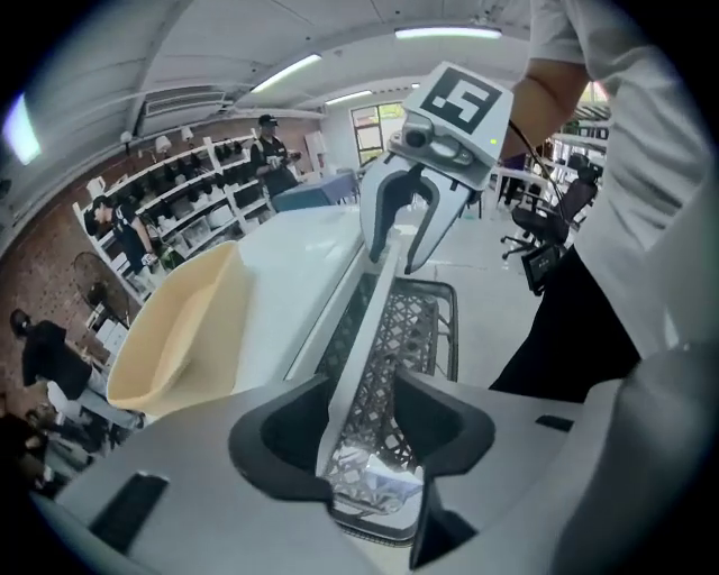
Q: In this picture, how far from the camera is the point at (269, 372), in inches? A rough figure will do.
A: Roughly 4 in from the viewpoint.
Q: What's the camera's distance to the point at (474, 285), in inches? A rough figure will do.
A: 51 in.
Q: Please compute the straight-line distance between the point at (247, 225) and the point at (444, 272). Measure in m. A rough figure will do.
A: Looks like 3.22 m.
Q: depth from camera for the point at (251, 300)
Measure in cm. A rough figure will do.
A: Close to 15 cm.
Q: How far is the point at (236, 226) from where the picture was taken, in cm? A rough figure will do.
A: It's roughly 269 cm from the lens.
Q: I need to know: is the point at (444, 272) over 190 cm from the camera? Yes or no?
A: no
